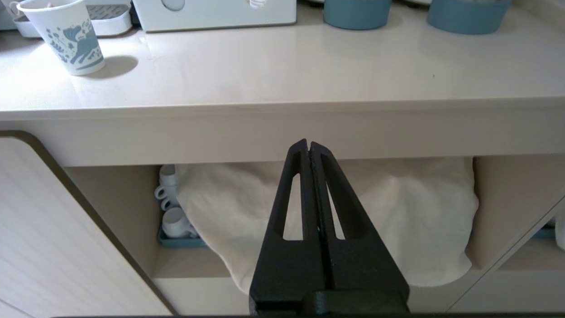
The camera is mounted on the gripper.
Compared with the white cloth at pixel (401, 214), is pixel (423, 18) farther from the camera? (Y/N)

N.

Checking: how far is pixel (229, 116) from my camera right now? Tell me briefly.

About 36.8cm.

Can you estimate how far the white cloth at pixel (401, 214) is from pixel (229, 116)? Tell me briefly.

Looks like 46.9cm.

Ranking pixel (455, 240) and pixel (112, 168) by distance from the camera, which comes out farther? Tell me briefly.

Pixel (455, 240), I'd say.

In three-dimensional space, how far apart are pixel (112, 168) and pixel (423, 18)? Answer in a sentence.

I get 65.6cm.

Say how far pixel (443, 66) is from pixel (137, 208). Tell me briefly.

65.0cm

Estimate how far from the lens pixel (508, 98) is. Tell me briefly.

Looks like 35.4cm.

